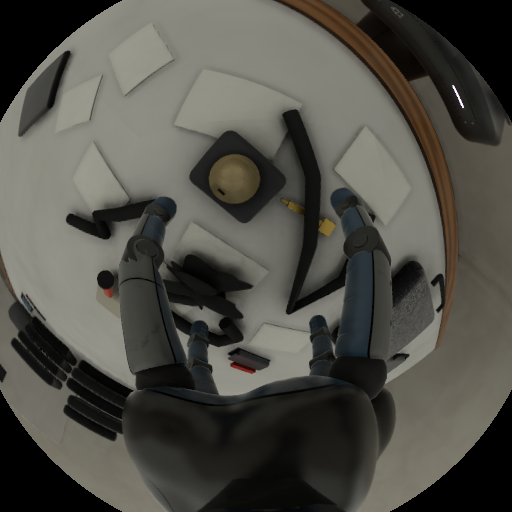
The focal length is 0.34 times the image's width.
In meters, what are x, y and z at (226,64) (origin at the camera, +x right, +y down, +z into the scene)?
(-0.030, -0.194, 0.096)

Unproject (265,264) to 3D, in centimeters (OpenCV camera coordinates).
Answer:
(1.2, 1.0, 21.1)

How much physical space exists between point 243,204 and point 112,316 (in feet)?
1.211

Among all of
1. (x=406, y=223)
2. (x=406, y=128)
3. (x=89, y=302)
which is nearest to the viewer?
(x=406, y=128)

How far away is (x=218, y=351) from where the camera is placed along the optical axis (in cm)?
31.0

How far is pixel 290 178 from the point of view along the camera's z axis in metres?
0.162

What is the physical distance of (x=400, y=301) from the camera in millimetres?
200

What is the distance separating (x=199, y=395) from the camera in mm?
33

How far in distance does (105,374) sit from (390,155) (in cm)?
138.0

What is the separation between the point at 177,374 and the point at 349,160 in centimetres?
21.2

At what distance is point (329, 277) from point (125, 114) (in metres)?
0.336

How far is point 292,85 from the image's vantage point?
11.1 cm

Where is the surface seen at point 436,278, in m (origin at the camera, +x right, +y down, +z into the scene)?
(0.312, 0.039, 0.182)

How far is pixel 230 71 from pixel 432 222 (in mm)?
357

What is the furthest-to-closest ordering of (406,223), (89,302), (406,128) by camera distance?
(89,302)
(406,223)
(406,128)

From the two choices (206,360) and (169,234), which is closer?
(206,360)

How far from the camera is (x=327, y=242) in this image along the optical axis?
0.198 meters

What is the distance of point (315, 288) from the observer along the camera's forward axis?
233mm

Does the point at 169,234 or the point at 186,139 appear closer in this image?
the point at 186,139

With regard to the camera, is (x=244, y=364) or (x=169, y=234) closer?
(x=169, y=234)

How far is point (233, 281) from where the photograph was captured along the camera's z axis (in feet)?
0.644

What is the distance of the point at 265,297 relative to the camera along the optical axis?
237 millimetres

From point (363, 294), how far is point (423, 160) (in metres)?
0.266
